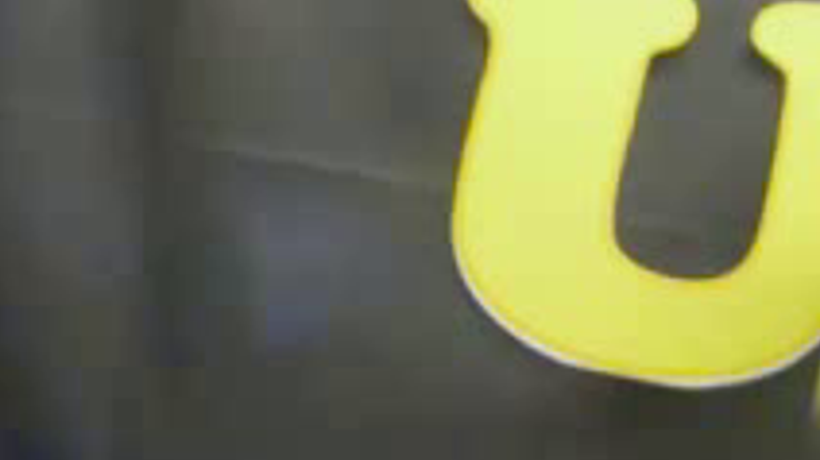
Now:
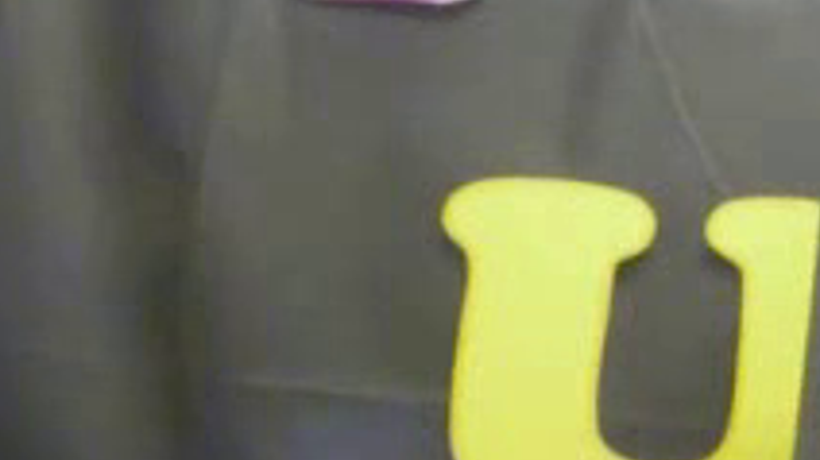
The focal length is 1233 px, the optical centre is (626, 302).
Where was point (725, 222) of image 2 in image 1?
[773, 24]
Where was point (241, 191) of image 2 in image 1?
out of view
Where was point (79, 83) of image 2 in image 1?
out of view
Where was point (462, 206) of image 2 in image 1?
out of view
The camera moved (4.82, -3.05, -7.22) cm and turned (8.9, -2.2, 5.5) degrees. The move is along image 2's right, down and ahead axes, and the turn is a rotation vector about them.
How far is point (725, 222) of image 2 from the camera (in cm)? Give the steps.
Same point in image 1: (773, 24)
Lens distortion: too large to triangulate
Depth ≈ 96.9 cm
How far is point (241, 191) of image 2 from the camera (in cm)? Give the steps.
Same point in image 1: out of view, so can't triangulate
Depth ≈ 99.7 cm
